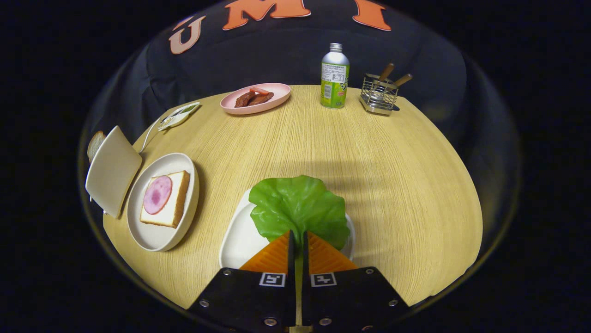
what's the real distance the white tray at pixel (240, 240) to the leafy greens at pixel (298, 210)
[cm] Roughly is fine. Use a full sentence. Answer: The direct distance between the white tray at pixel (240, 240) and the leafy greens at pixel (298, 210) works out to 9 cm.
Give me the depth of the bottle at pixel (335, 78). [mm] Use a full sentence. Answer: From the lens, the bottle at pixel (335, 78) is about 257 mm away.
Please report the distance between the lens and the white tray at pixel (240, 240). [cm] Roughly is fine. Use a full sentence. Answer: From the viewpoint of this photo, the white tray at pixel (240, 240) is 16 cm away.
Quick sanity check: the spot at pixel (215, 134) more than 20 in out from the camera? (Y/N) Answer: N
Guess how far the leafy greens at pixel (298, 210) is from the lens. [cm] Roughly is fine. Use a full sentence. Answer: The z-distance from the camera to the leafy greens at pixel (298, 210) is 15 cm.
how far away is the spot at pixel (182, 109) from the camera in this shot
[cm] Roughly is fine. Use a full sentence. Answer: From where the picture was taken, the spot at pixel (182, 109) is about 43 cm away.
